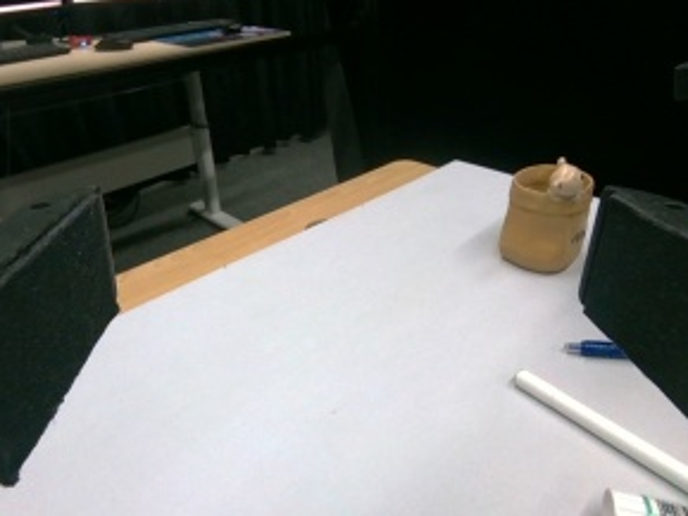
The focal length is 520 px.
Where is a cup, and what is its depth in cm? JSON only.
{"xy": [548, 217], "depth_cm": 45.4}
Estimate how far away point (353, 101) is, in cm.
166.7
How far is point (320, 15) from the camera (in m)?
2.779
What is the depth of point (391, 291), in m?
0.468
